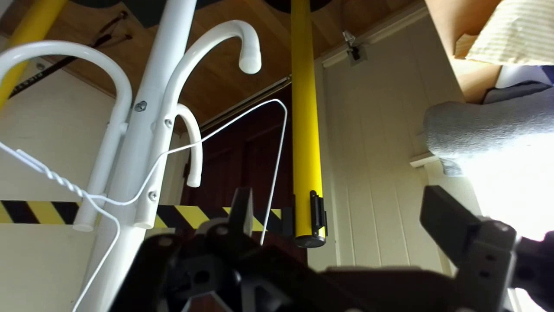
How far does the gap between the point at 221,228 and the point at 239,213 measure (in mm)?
16

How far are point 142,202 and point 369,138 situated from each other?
1054 millimetres

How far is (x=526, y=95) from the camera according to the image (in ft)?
2.11

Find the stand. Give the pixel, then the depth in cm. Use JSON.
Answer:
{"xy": [151, 82], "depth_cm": 36.9}

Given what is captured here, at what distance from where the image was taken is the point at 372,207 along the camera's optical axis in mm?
1081

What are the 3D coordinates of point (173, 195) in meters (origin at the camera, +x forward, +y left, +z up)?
(1.914, 0.638, -0.226)

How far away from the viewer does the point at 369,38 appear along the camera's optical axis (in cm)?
142.7

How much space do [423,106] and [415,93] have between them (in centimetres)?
7.8

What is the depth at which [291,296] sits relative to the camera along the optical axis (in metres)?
0.08

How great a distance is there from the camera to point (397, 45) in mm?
1353

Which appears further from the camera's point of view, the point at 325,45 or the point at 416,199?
the point at 325,45

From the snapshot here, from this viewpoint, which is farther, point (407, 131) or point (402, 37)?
point (402, 37)

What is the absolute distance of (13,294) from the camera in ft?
3.92

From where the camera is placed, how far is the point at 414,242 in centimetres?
94.8

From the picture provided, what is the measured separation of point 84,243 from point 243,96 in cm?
111.2

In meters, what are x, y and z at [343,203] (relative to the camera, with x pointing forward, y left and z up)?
(1.153, -0.232, -0.166)

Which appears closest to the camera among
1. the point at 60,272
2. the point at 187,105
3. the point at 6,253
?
the point at 6,253

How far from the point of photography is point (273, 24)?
4.800 ft
